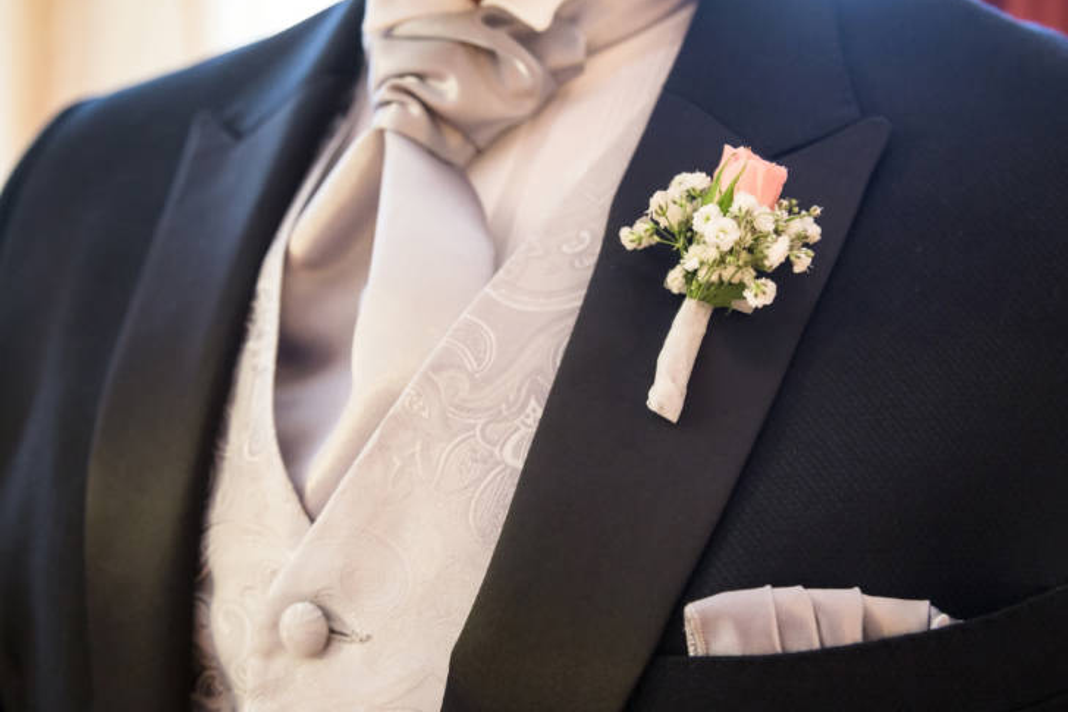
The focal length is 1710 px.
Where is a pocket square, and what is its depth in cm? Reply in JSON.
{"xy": [801, 618], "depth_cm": 45.8}
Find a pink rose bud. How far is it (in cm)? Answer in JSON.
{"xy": [753, 173], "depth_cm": 46.4}
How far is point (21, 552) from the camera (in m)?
0.587
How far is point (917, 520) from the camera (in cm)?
47.1
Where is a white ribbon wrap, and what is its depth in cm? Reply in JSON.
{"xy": [678, 358], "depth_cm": 46.2}
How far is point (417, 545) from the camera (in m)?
0.489
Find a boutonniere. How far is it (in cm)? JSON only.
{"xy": [719, 254], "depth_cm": 45.4}
